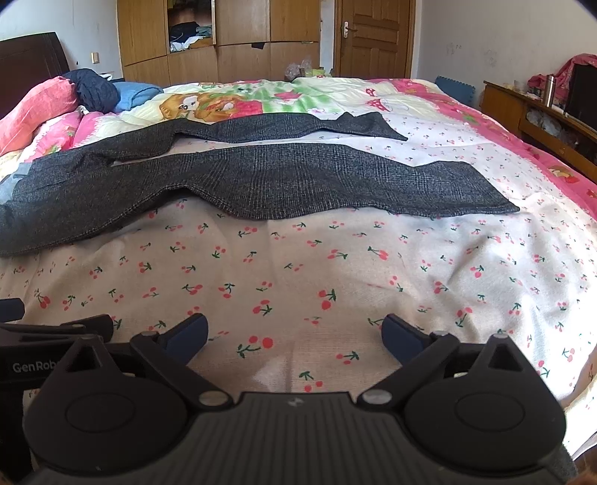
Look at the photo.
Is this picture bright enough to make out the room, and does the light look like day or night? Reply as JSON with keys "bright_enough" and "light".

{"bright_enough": true, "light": "day"}

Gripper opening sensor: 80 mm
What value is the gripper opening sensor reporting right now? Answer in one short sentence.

The gripper opening sensor reads 80 mm.

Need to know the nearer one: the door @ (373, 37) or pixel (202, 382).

pixel (202, 382)

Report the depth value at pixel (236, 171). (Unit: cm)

approximately 33 centimeters

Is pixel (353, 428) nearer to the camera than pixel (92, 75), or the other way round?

pixel (353, 428)

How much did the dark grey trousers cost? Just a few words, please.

Can't tell from a photo.

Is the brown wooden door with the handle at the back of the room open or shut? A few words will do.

It looks shut.

